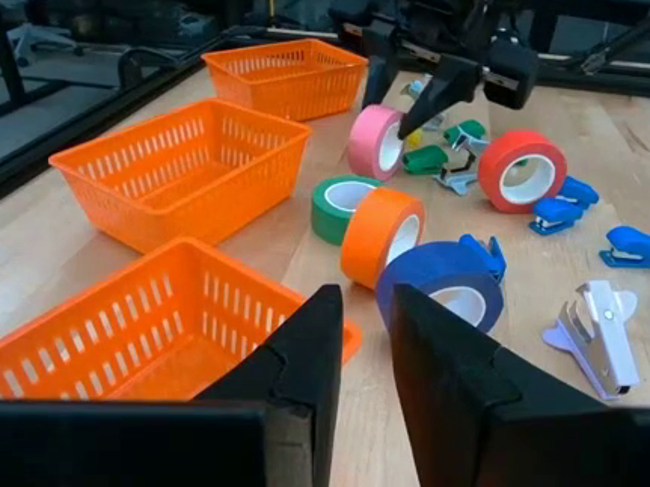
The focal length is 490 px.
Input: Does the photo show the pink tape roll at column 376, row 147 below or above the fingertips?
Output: Above.
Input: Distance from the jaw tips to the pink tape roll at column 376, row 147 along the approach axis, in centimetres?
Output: 29.3 cm.
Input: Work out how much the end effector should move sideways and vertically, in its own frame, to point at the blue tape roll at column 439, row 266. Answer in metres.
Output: 0.048 m right, 0.046 m down.
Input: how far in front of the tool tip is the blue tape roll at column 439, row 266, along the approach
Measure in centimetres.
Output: 11.7 cm.
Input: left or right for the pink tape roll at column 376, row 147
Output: Right.
